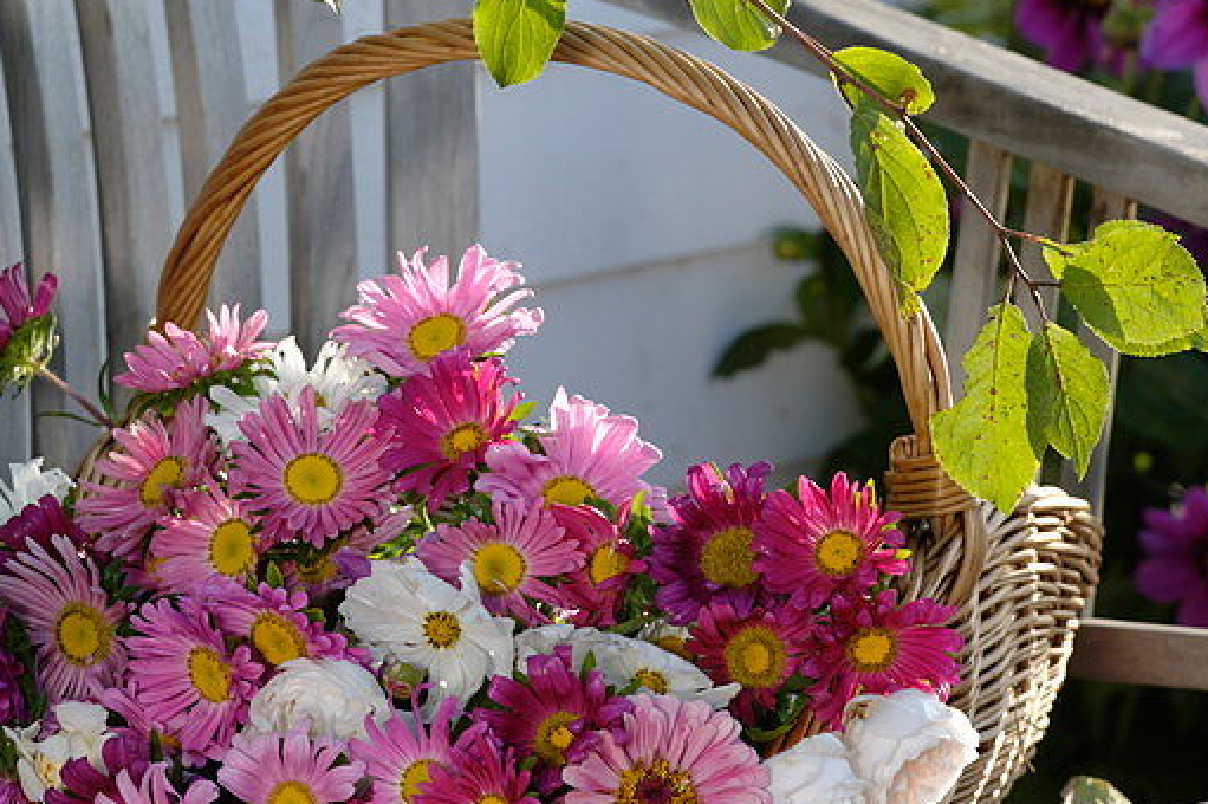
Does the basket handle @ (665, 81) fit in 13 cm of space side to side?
No

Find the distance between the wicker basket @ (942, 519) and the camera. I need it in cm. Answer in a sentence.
In this image, the depth of the wicker basket @ (942, 519) is roughly 188.7 cm.

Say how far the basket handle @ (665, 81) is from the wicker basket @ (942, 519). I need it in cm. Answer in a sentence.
The wicker basket @ (942, 519) lies at a distance from the basket handle @ (665, 81) of about 19.6 cm.

